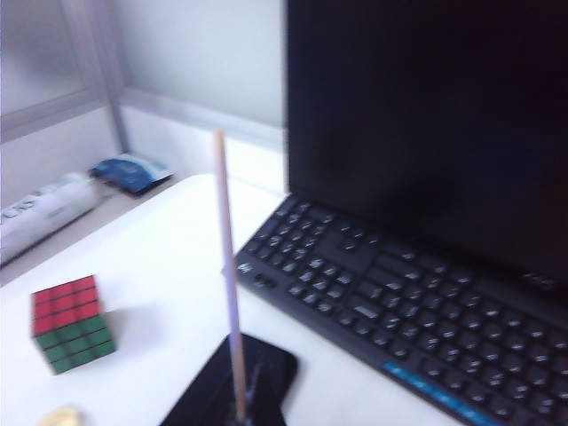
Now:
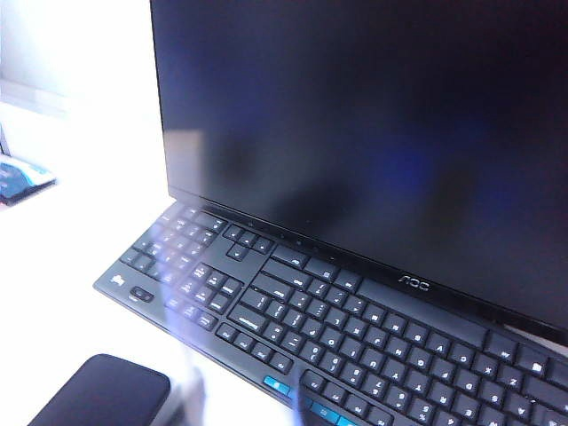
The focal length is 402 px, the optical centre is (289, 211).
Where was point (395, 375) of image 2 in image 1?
[515, 369]
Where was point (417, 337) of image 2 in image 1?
[536, 333]
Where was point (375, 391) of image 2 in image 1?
[495, 383]
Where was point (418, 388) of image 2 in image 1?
[539, 382]
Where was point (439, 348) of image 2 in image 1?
[560, 344]
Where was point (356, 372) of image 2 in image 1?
[473, 363]
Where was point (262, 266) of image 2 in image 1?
[374, 259]
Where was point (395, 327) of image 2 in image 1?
[512, 323]
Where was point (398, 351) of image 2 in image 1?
[517, 346]
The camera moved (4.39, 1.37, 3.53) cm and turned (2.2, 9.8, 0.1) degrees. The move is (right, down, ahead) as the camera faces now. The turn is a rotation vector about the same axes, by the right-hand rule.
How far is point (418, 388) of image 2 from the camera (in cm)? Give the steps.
In image 1: (539, 382)
Lens distortion: small
Corrected for the turn = (539, 382) rotated by (-2.2, -9.8, -0.1) degrees = (455, 385)
Disparity in x = 455 − 418 = 37 px
Pixels from centre = 455 − 289 = 166 px
Depth = (focal length × move right − pixels from centre × move ahead) ÷ disparity = (402 × 4.39 − 166 × 3.53) ÷ 37 = (1764.78 − 585.98) ÷ 37 = 1178.8 ÷ 37 = 31.9 cm
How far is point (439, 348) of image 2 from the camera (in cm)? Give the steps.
In image 1: (560, 344)
Lens distortion: small
Corrected for the turn = (560, 344) rotated by (-2.2, -9.8, -0.1) degrees = (472, 348)
Disparity in x = 472 − 439 = 33 px
Pixels from centre = 472 − 289 = 183 px
Depth = (focal length × move right − pixels from centre × move ahead) ÷ disparity = (402 × 4.39 − 183 × 3.53) ÷ 33 = (1764.78 − 645.99) ÷ 33 = 1118.79 ÷ 33 = 33.9 cm
